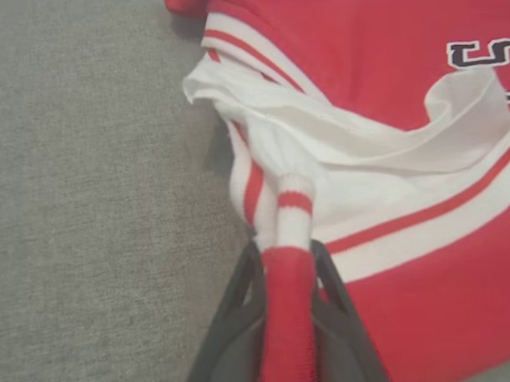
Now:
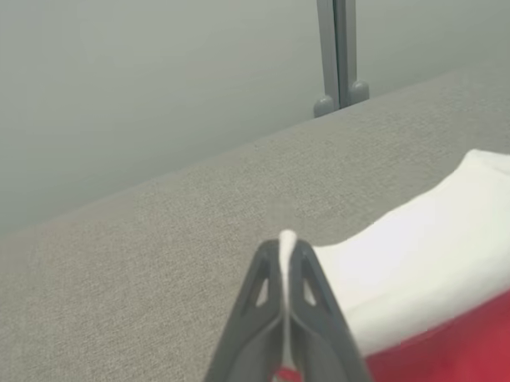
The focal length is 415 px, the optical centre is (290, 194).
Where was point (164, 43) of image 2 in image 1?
out of view
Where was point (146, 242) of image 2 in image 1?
out of view
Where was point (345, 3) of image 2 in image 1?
out of view
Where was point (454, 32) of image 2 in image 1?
out of view
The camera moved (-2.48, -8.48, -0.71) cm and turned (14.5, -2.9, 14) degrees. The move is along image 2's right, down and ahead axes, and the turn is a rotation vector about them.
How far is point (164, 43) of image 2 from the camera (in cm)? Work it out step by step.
In image 1: out of view, so can't triangulate
Estimated depth: about 55.3 cm
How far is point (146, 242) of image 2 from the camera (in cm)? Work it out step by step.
In image 1: out of view, so can't triangulate
Estimated depth: about 31.6 cm
